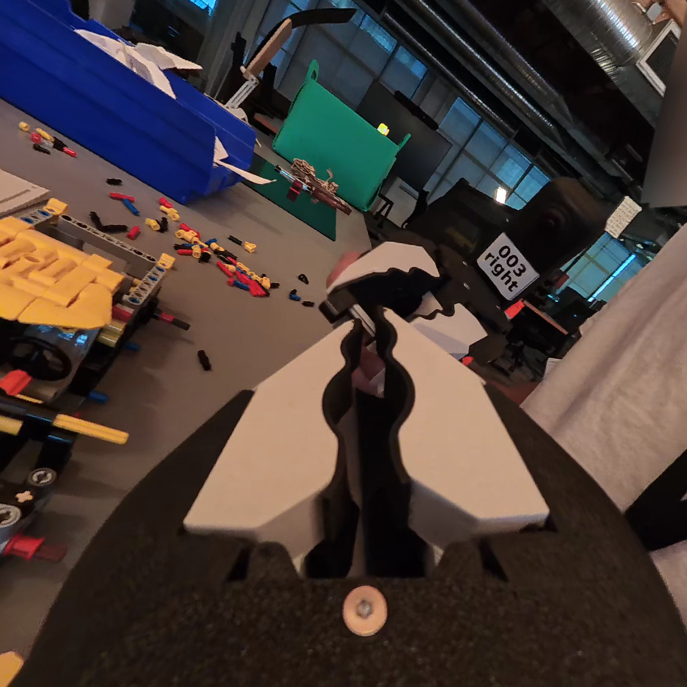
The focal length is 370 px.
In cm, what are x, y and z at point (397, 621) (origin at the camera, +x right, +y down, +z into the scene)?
(0.7, 3.7, 4.8)

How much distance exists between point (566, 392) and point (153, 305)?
0.335 m

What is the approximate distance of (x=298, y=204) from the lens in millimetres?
874

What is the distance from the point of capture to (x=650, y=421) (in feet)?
0.751

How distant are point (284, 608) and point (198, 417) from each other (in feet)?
0.646

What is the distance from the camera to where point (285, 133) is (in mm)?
1339

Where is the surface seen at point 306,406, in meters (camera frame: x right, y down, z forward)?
(-0.008, 0.015, 0.090)

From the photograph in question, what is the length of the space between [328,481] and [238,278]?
1.192 feet

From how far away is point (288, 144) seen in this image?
134.9 centimetres

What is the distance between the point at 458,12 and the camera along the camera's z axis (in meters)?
4.440

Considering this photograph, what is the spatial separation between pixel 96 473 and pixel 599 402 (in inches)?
12.48

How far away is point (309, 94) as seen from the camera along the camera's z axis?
4.219ft

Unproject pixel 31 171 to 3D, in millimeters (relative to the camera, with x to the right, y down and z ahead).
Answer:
(-267, -148, 352)

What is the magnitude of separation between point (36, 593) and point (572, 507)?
170 millimetres

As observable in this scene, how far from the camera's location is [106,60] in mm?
404

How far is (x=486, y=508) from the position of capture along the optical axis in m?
0.064

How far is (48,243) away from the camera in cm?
17.7
